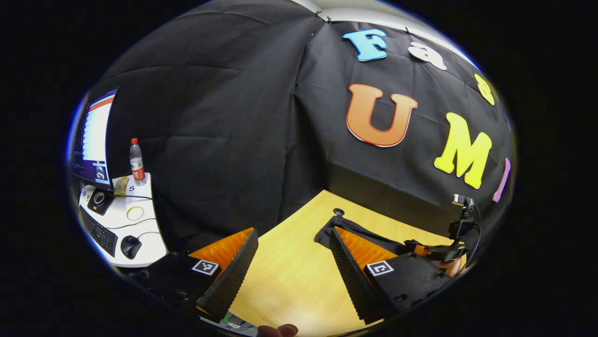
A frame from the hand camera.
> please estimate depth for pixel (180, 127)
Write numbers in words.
Forty-six centimetres
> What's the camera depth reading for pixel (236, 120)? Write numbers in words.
Sixty-one centimetres
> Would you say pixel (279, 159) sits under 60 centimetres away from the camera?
No
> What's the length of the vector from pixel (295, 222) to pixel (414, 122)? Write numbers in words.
Seventy-two centimetres
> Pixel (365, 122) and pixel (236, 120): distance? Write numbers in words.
Sixty centimetres
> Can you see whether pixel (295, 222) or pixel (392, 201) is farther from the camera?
Pixel (392, 201)
